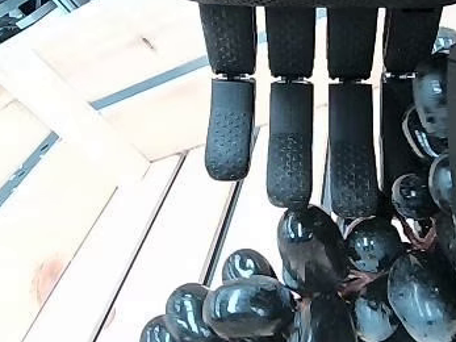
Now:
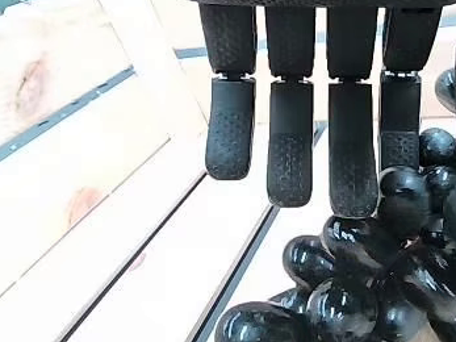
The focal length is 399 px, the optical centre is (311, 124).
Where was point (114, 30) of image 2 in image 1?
[23, 103]
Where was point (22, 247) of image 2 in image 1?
[0, 339]
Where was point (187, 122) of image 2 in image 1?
[128, 166]
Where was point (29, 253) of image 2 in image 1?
out of view
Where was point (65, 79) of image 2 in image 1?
out of view
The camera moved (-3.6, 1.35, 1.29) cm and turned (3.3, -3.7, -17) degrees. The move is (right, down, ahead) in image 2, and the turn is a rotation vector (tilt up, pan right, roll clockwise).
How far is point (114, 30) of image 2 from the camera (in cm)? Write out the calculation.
In image 1: (23, 103)
Lens distortion: small
With the camera's turn undone = (23, 103) rotated by (-3.3, 3.7, 17) degrees = (76, 51)
Parallax in x = 76 - 114 = -38 px
Pixels from centre = 76 - 311 = -235 px
Depth = (focal length × move right - pixels from centre × move ahead) / parallax = (399 × (-3.6) - (-235) × 1.29) / (-38) = (-1436.4 - (-303.15)) / (-38) = -1133.25 / (-38) = 29.8 cm
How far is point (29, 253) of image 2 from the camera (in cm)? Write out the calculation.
In image 1: out of view, so can't triangulate
Estimated depth ≈ 24.5 cm
